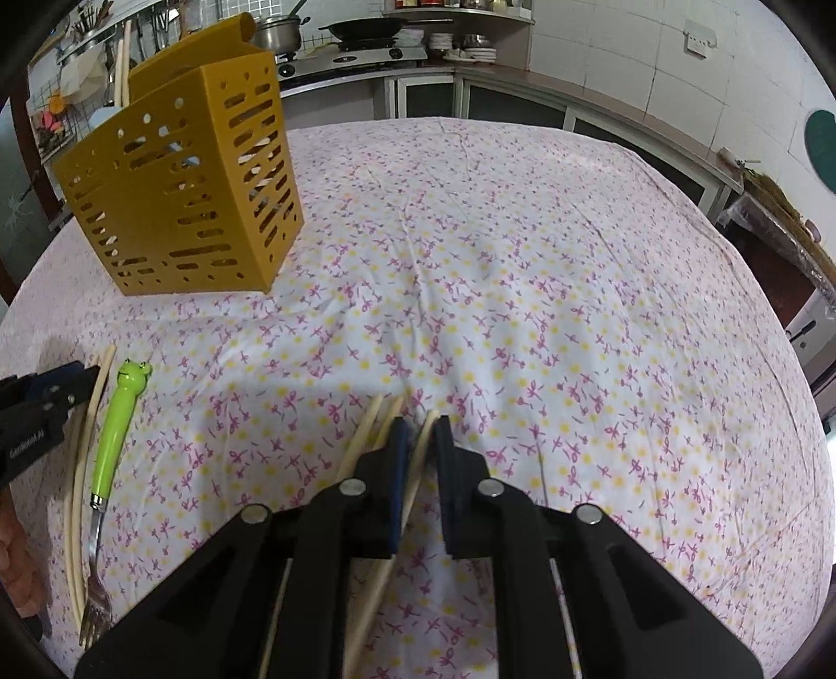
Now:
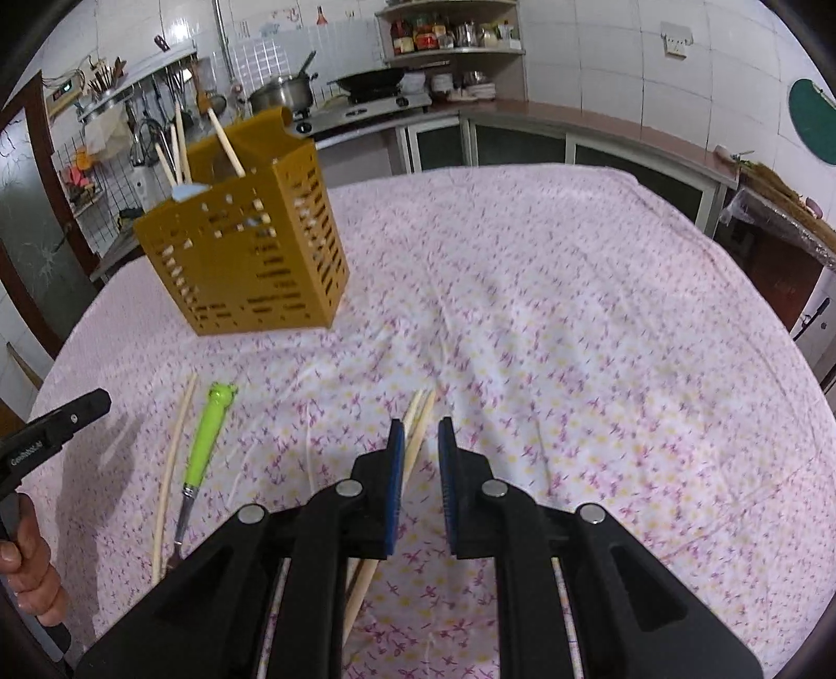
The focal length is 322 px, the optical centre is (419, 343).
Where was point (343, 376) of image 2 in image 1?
[276, 363]
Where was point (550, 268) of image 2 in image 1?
[558, 240]
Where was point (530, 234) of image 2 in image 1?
[533, 197]
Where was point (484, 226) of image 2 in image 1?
[477, 180]
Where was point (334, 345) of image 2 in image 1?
[269, 317]
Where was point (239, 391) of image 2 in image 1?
[153, 373]
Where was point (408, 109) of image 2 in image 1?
[401, 61]
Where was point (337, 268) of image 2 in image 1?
[286, 214]
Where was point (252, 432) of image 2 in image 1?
[162, 433]
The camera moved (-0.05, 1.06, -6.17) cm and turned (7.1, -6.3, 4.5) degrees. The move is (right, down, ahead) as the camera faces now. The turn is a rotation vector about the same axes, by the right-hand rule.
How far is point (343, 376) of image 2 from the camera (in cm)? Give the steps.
In image 1: (276, 363)
Lens distortion: too large to triangulate
Estimated depth: about 20.8 cm
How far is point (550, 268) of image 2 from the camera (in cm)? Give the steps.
In image 1: (558, 240)
Lens distortion: too large to triangulate
Estimated depth: about 25.8 cm
